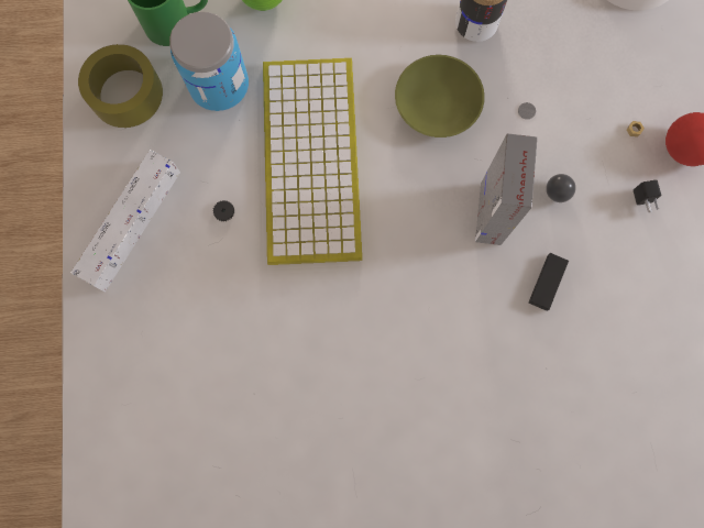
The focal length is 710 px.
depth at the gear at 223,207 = 993 millimetres
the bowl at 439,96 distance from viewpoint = 1031 millimetres
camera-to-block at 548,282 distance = 960 millimetres
